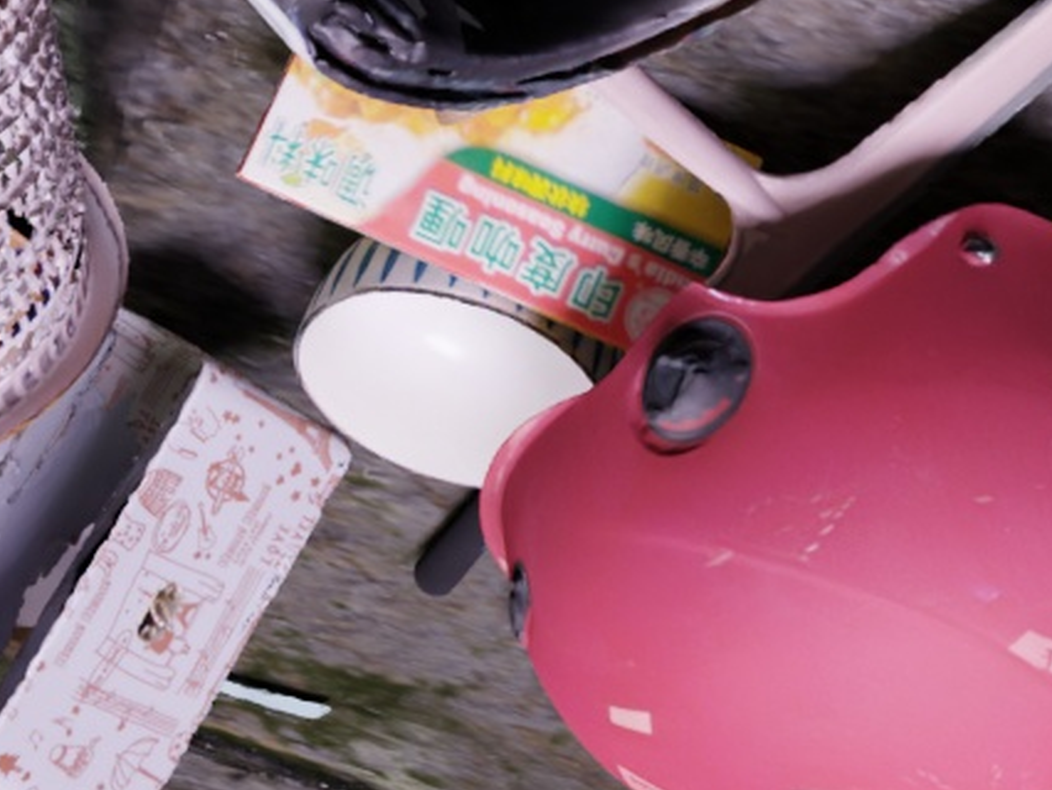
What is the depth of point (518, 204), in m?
0.73
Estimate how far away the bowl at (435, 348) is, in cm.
81.5
